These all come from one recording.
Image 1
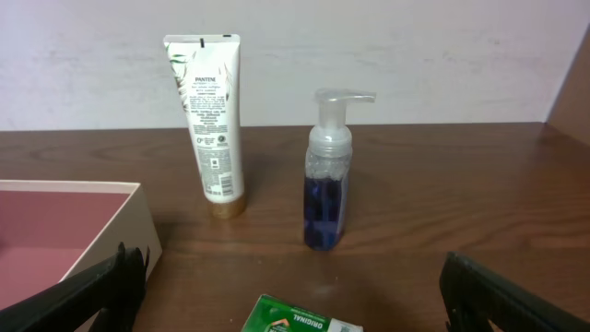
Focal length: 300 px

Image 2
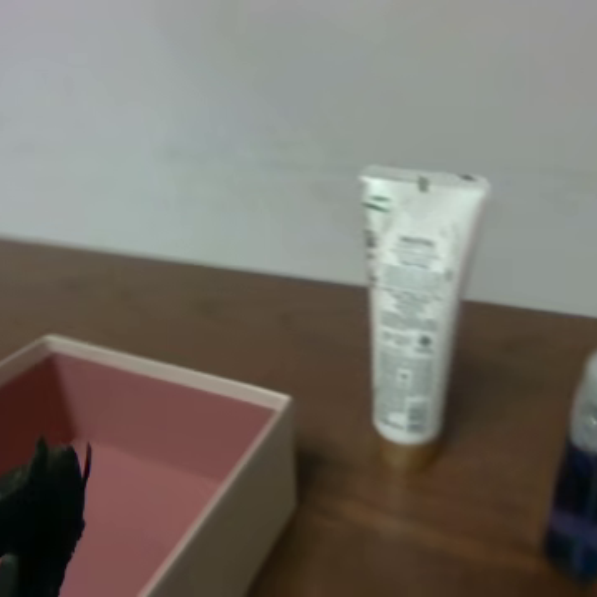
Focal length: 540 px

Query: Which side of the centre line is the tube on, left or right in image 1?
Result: left
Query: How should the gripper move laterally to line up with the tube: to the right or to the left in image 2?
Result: right
